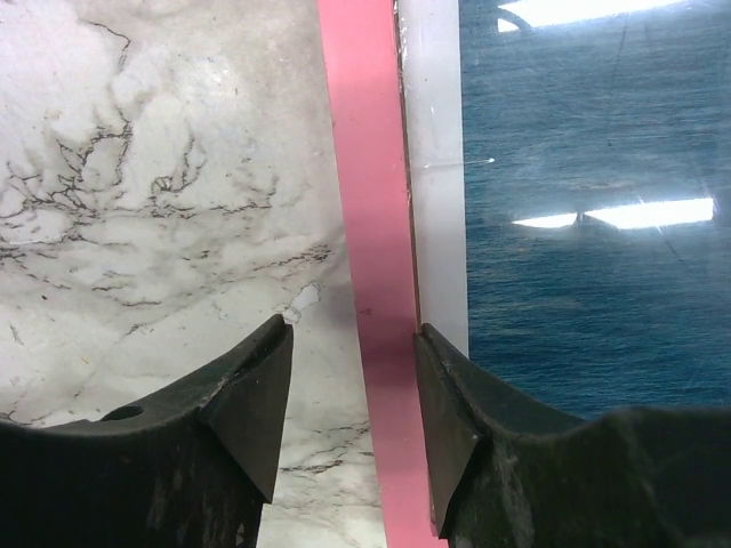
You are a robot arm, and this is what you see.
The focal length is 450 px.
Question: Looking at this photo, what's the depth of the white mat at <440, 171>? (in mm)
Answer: 139 mm

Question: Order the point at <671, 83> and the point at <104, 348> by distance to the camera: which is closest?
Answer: the point at <671, 83>

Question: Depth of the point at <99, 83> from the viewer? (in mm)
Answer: 152 mm

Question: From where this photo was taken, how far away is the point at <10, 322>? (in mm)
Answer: 196 mm

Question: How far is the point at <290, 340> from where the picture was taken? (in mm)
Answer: 150 mm

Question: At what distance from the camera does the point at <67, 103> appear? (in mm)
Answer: 156 mm

